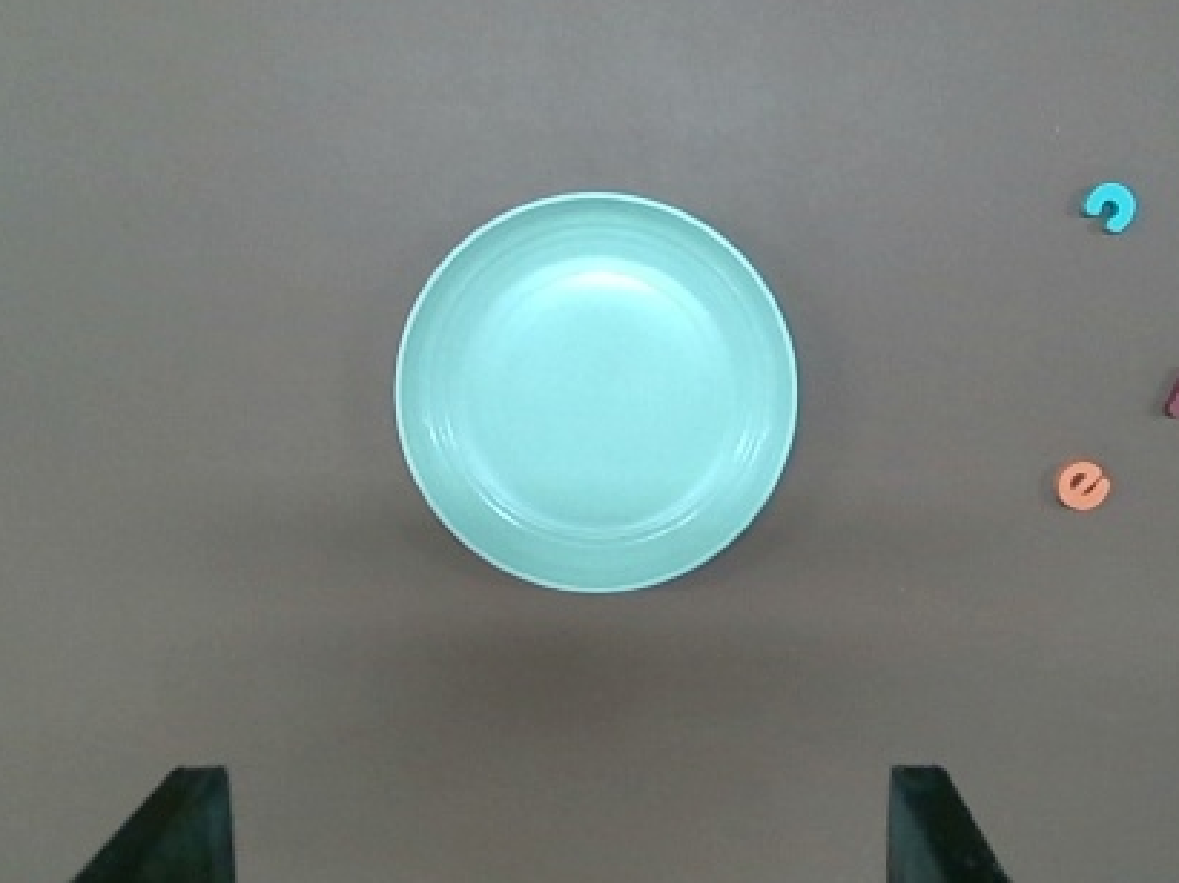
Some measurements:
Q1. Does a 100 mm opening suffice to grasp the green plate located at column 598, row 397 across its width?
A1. no

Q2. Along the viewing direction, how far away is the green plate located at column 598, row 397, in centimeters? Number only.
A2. 56.2

